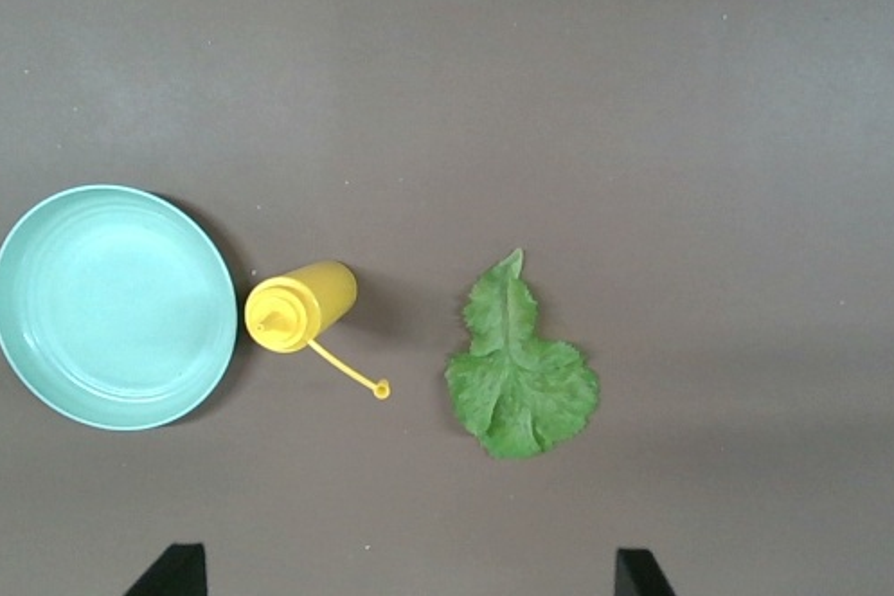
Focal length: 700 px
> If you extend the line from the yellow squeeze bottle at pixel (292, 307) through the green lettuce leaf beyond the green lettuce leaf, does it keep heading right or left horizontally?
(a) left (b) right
(b) right
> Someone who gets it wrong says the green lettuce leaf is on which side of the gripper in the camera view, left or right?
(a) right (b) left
(b) left
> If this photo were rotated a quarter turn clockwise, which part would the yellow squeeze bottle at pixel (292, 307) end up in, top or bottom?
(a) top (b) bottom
(a) top
